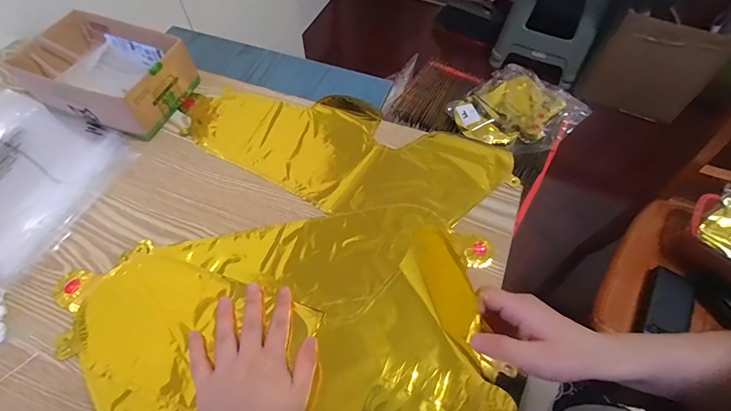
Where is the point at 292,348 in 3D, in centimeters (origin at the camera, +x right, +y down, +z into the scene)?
(-6.6, 13.1, 34.9)

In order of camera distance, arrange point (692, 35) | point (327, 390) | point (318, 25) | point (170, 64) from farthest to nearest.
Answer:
point (318, 25), point (692, 35), point (170, 64), point (327, 390)

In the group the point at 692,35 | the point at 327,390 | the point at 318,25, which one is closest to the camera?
the point at 327,390

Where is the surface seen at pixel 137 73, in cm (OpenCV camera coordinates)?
(-32.0, -18.5, 53.7)

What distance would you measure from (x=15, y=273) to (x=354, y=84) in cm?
47.6

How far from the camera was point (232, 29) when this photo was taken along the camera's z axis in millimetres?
1508

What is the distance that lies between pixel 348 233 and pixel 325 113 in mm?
188

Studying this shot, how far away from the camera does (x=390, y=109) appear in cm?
83.8

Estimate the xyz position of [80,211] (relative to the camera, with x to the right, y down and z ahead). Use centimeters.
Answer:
(-33.1, 0.7, 44.4)

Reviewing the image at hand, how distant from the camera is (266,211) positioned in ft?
1.457

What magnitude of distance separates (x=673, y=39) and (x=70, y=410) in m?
1.892

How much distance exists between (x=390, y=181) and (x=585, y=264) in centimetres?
97.6

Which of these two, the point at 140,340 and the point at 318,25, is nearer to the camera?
the point at 140,340

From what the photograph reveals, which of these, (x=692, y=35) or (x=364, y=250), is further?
(x=692, y=35)

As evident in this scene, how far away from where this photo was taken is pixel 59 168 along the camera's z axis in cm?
47.6

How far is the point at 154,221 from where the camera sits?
437 mm

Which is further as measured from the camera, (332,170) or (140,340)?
(332,170)

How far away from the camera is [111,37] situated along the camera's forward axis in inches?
21.61

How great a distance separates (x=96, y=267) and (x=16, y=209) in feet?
0.461

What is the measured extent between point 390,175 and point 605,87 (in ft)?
5.351

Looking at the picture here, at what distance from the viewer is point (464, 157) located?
489mm

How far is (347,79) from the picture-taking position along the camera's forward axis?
0.599 metres

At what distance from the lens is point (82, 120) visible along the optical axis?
0.517m
